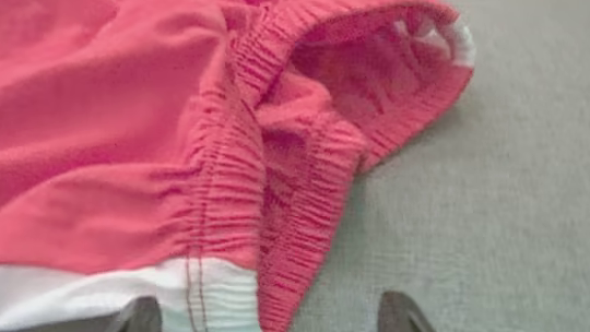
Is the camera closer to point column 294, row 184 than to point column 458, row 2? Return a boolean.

True

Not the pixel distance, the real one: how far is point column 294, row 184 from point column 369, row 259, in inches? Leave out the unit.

1.3

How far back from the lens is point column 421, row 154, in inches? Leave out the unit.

8.3

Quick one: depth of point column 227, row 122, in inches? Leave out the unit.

5.8

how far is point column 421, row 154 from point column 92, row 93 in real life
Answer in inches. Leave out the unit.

4.7

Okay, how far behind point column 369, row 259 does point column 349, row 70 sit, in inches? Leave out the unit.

2.3

